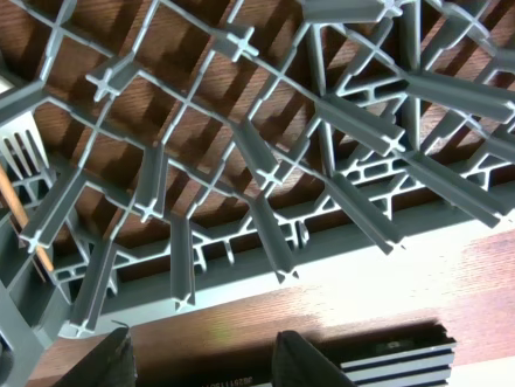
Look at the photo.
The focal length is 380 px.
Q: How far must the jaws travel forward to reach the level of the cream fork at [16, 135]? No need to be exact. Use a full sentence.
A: Projected onto the approach axis, the distance from the fingertips to the cream fork at [16, 135] comes to 14cm.
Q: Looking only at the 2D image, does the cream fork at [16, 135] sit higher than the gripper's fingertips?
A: Yes.
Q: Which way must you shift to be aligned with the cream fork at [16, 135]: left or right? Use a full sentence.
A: In this image, the cream fork at [16, 135] sits on the gripper's left.
